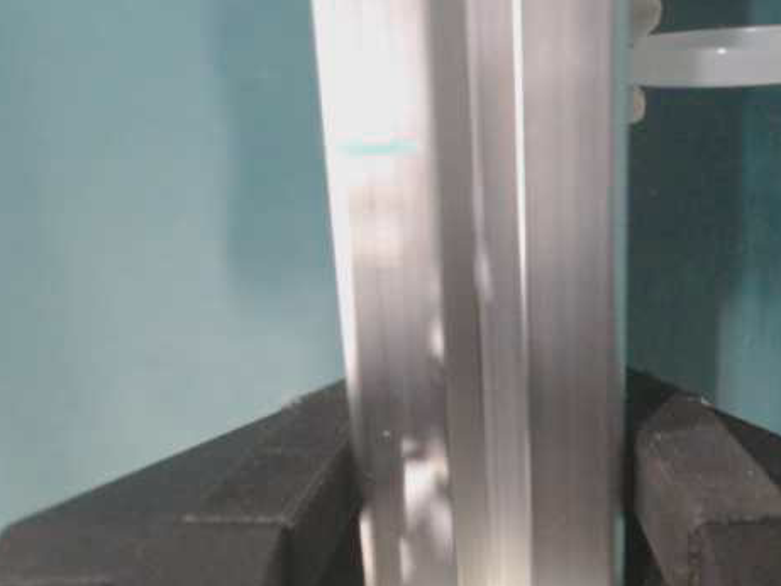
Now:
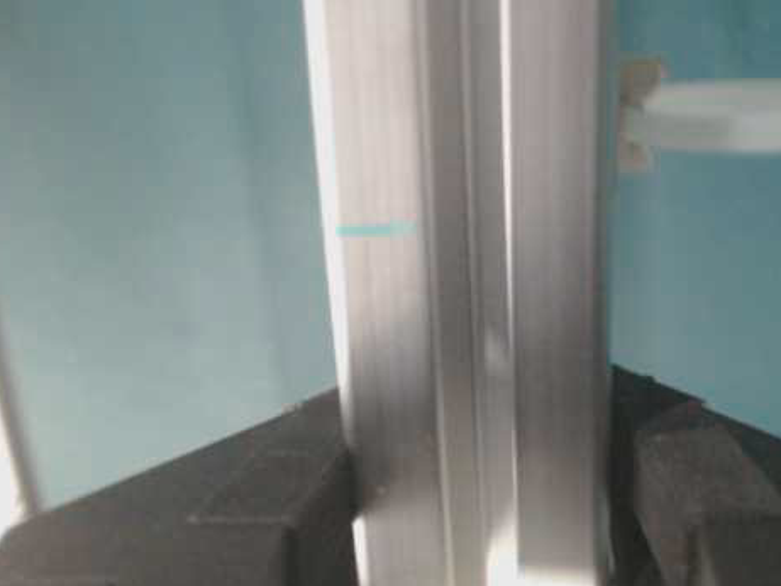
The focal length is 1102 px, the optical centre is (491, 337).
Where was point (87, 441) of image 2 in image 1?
out of view
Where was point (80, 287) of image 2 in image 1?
out of view
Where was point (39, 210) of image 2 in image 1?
out of view
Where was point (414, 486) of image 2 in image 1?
moved
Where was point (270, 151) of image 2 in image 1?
out of view
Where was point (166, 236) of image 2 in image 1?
out of view
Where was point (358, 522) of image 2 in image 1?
moved
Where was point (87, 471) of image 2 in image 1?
out of view
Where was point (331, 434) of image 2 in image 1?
on the gripper
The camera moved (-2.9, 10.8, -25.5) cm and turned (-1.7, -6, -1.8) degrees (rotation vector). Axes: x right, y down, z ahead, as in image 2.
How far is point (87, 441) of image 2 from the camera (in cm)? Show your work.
Match in image 1: out of view, so can't triangulate
Depth ≈ 53.8 cm
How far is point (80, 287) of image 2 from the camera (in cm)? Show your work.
Match in image 1: out of view, so can't triangulate
Depth ≈ 50.4 cm
